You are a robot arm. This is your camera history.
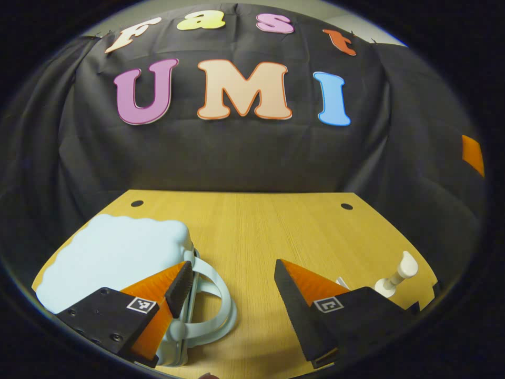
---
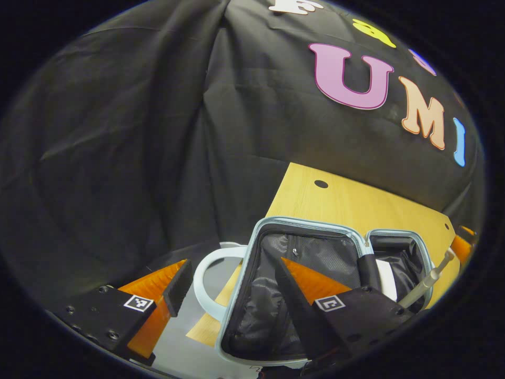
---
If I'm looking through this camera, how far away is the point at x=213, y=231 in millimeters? Approx. 922 mm.
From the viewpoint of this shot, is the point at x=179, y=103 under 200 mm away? No.
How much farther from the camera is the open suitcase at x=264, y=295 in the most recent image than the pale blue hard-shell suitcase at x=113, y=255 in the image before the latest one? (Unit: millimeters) 51 mm.
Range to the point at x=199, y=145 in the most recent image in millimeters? Approx. 666 mm.
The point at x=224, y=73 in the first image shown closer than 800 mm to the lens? Yes.
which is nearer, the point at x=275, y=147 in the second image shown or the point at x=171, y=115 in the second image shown The point at x=171, y=115 in the second image shown.
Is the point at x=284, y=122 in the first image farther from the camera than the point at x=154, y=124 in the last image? Yes.
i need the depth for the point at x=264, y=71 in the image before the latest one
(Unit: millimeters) Approx. 490 mm.
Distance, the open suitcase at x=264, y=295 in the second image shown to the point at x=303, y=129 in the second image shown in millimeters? Approx. 628 mm.
